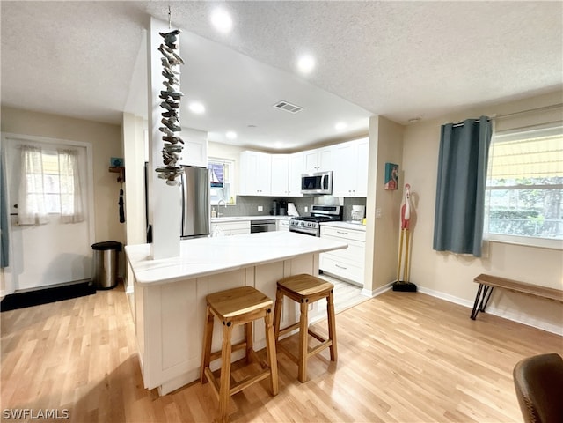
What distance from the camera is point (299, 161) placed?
4.62 meters

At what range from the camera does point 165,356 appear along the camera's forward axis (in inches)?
58.5

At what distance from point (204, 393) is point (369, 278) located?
7.85 feet

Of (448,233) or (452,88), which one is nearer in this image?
(452,88)

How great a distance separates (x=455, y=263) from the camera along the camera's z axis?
2982 mm

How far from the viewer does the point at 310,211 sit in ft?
15.9

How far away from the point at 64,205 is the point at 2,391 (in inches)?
101

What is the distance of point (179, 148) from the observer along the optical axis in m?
1.40

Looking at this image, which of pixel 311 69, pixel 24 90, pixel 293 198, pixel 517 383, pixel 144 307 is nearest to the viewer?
pixel 517 383

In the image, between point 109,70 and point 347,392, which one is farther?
point 109,70

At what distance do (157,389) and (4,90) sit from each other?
3.37m

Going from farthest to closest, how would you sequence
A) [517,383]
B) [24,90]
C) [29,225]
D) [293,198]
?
[293,198] > [29,225] > [24,90] > [517,383]

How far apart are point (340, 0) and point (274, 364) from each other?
89.3 inches

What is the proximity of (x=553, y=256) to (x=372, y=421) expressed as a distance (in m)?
2.59

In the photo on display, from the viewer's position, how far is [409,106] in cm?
270

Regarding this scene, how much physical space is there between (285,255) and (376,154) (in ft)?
7.00

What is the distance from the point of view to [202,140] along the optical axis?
12.3 feet

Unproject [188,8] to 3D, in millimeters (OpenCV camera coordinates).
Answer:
(-553, -1209, 1342)

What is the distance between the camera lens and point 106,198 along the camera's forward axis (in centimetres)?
355

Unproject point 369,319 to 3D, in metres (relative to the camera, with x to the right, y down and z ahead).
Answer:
(1.00, 1.21, 2.54)

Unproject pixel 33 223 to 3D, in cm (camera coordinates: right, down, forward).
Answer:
(-340, 16, 309)

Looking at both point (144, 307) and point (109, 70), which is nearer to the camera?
point (144, 307)

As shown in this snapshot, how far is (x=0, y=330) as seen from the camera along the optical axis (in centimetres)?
219
